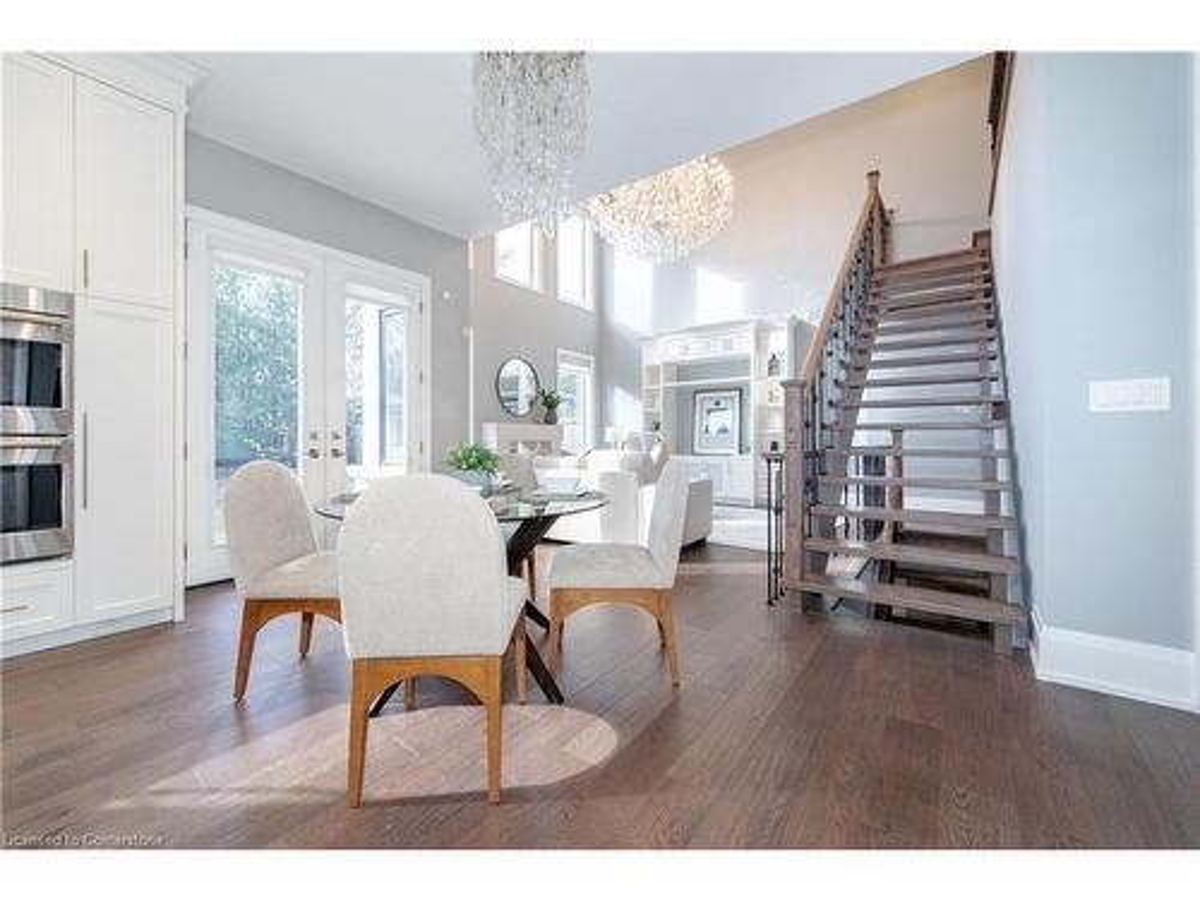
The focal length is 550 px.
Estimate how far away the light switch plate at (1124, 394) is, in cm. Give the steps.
Edges: (1088, 396), (1171, 393)
Real size ≈ 30.4 cm
Apparent size = √((1171 − 1088)² + (396 − 393)²) = 83 px
Distance from the camera = focal length × real size / apparent size = 550 × 30.4 / 83 = 201.4 cm
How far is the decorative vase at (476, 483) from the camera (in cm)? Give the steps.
Edges: (454, 469), (491, 495)
Real size ≈ 20.1 cm
Apparent size = √((491 − 454)² + (495 − 469)²) = 45 px
Distance from the camera = focal length × real size / apparent size = 550 × 20.1 / 45 = 245.7 cm
